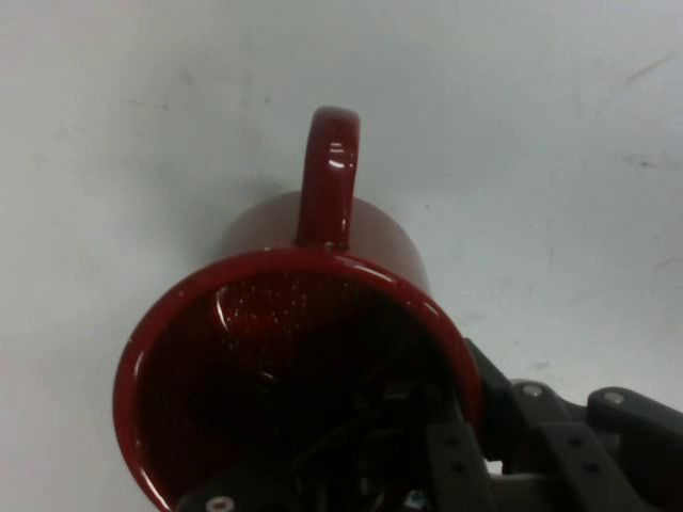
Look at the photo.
The estimated depth of point (487, 31) from the camera is 26.4 cm.
Relative to the camera, point (560, 26) sits at a depth of 26.0 cm.
The camera is separated from point (623, 237) by 27.8 cm.
The distance between the lens and point (89, 46) is 28.1 cm.
As the crow flies, point (466, 283) to point (5, 257) is 21.6 cm.
Measured from the camera, point (594, 134) is 26.9 cm away.
Point (466, 283) sits 29.1 cm from the camera.
Along the camera's viewing axis, point (5, 257) is 30.8 cm out.
